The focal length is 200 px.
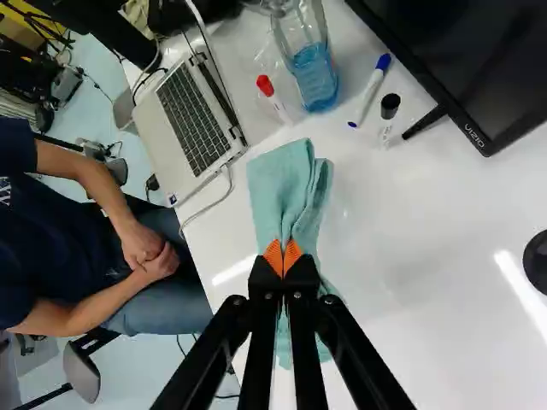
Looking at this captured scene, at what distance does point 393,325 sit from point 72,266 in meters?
0.818

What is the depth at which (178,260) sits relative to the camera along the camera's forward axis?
676 mm

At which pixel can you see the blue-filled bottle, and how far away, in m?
(314, 73), 0.282 m

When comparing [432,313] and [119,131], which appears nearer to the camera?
[432,313]

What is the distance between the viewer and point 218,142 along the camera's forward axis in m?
0.422

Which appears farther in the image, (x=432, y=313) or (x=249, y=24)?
(x=249, y=24)

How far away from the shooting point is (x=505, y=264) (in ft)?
0.828

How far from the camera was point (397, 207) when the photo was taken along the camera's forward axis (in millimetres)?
304

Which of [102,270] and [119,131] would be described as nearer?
[102,270]

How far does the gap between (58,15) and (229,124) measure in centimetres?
108.1

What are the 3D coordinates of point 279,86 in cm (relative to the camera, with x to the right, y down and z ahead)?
(-0.5, -24.6, 40.0)

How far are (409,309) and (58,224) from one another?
2.753 feet

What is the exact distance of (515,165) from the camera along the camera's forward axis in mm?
259

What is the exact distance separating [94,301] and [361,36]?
0.945 meters

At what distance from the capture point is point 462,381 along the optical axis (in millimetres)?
253

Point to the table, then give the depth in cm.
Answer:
(410, 230), 29.5 cm

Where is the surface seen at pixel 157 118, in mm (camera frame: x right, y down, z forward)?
(-304, -231, 499)

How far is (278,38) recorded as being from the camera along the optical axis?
254 mm

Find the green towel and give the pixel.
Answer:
(280, 183)

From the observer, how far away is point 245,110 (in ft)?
1.389
